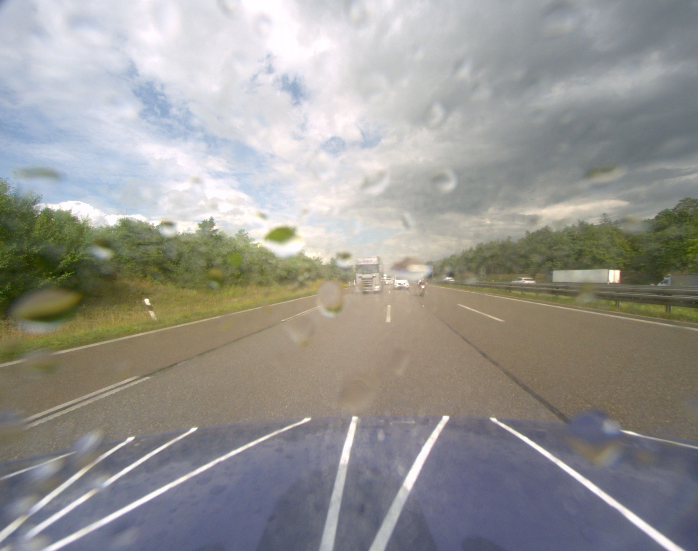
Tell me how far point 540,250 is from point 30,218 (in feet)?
317

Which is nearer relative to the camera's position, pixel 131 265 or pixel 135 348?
pixel 135 348

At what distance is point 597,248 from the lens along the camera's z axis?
61690 millimetres

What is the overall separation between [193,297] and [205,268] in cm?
350

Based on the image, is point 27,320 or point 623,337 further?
point 27,320

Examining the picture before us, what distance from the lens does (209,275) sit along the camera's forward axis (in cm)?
2307

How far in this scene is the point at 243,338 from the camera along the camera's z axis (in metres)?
7.87

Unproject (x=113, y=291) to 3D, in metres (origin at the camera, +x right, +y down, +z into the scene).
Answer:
(-13.57, 0.94, 15.82)

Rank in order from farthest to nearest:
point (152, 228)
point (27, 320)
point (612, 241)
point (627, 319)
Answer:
point (612, 241) > point (152, 228) > point (27, 320) > point (627, 319)

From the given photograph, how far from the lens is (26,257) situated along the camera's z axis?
11.2m

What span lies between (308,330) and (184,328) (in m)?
4.85

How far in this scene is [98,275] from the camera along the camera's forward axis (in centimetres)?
1449

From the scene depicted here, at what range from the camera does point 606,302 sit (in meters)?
10.9

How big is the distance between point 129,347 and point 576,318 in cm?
1438

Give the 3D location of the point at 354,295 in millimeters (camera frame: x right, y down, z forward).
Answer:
(557, 1963, 25398)

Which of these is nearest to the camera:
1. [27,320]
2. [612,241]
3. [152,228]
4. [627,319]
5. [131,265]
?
[627,319]

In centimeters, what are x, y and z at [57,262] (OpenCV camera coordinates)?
(-1429, -62, 1357)

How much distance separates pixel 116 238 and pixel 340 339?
735 inches

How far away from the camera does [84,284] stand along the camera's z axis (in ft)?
43.4

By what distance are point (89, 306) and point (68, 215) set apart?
4371 mm

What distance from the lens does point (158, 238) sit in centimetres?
1993

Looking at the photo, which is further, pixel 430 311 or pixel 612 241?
pixel 612 241

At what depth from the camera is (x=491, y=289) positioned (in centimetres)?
2320
